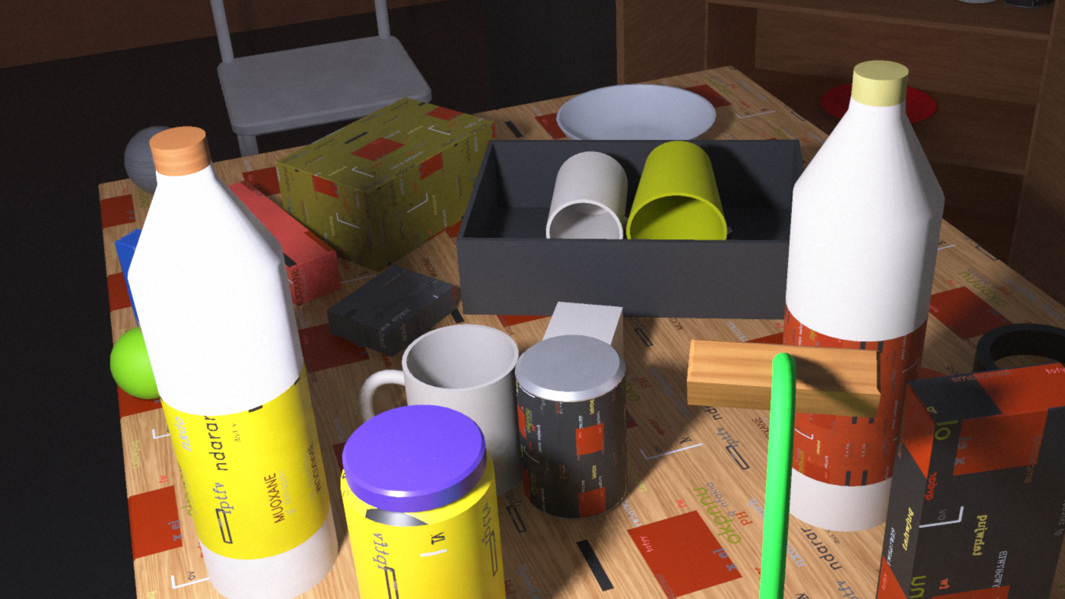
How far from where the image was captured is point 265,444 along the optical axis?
0.725 m

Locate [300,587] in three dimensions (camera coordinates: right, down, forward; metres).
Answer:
(-0.151, 0.188, 0.791)

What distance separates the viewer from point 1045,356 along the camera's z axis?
969 mm

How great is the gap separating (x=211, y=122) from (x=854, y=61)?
2.085m

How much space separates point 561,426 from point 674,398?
0.601ft

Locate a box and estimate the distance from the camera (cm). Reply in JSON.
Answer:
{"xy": [386, 180], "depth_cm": 111.1}

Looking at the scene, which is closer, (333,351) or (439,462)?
(439,462)

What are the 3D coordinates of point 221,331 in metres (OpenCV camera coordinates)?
(-0.173, 0.018, 0.677)

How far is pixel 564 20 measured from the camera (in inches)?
98.97

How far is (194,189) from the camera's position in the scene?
66.0 centimetres

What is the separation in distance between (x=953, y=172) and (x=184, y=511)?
6.574ft

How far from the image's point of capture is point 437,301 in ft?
3.440

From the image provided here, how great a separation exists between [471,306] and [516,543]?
0.292 meters

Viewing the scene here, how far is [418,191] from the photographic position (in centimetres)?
114.9

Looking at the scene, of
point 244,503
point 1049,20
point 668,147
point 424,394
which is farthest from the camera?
point 1049,20

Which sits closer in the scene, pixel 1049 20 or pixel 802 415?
pixel 802 415

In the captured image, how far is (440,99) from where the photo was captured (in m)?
3.807

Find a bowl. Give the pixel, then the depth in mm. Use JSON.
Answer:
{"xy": [636, 114], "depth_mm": 1388}

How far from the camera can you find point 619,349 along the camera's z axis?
3.177 ft
